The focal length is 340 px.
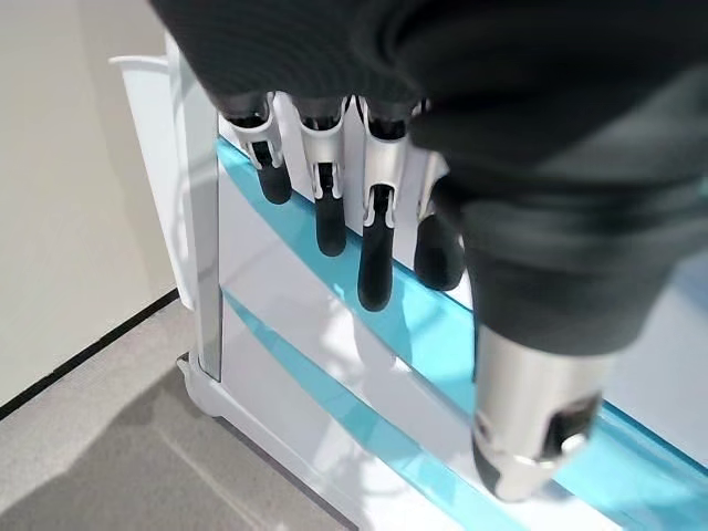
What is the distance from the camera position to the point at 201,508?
1.578ft

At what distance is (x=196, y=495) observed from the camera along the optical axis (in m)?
0.488
